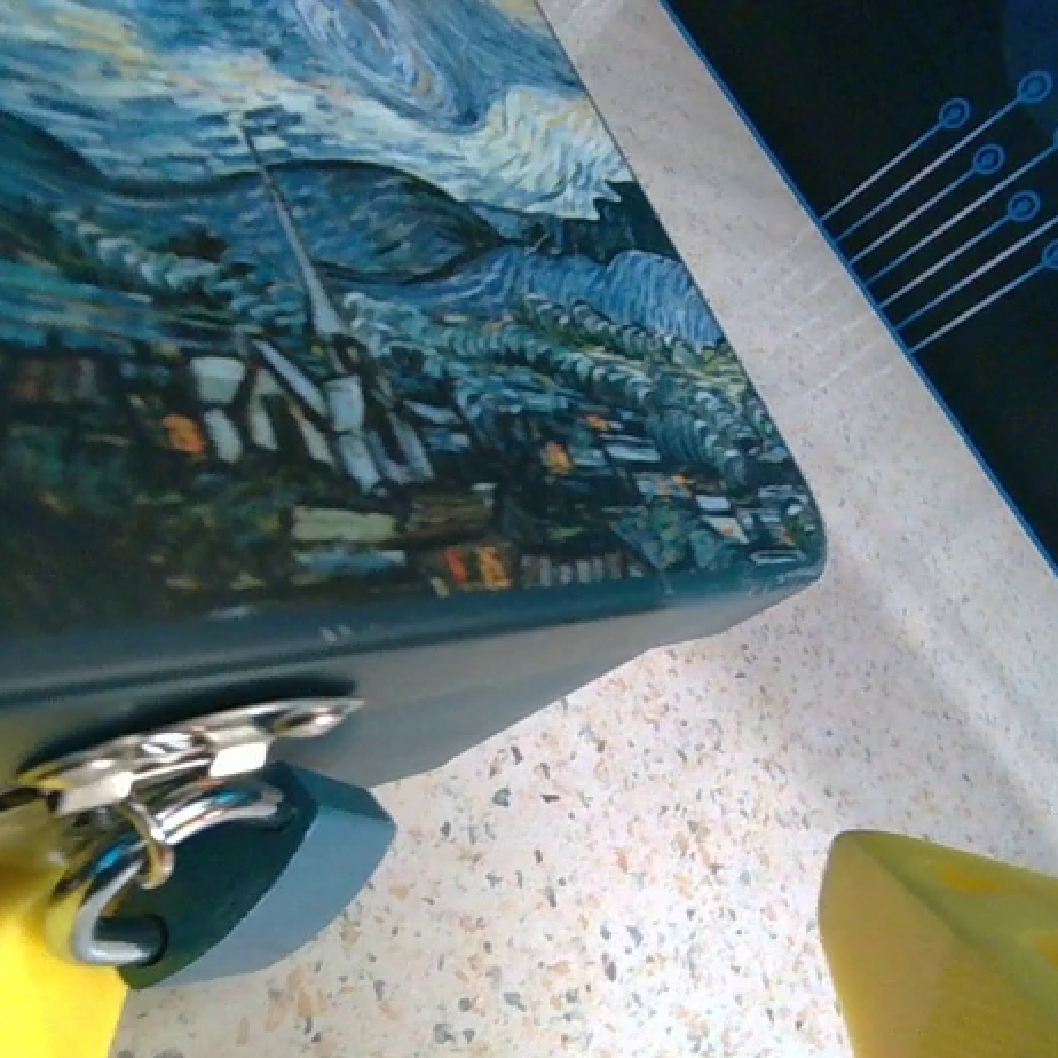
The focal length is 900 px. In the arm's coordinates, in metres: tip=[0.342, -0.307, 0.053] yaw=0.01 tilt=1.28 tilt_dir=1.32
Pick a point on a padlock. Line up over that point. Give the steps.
Padlock: at (253, 873)
Going straight down, the gripper lands at: (282, 962)
Gap right in the picture ≈ -0.023 m
Gap up in the picture ≈ -0.004 m
Picture right, in the arm's axes = (cos(yaw), sin(yaw)) = (cos(0.01), sin(0.01)) = (1.000, 0.010)
Picture up, in the arm's axes = (-sin(yaw), cos(yaw)) = (-0.010, 1.000)
Move = gap right * picture right + gap up * picture up = -0.023 * (1.000, 0.010) + (-0.004) * (-0.010, 1.000) = (-0.023, -0.004) m
Goal = tip + move = (0.342, -0.307) + (-0.023, -0.004) = (0.319, -0.311) m
Distance to move = sqrt((-0.023)^2 + (-0.004)^2) = 0.023 m
Already lined up (within 0.02 m)? 0.023 >= 0.02, so no
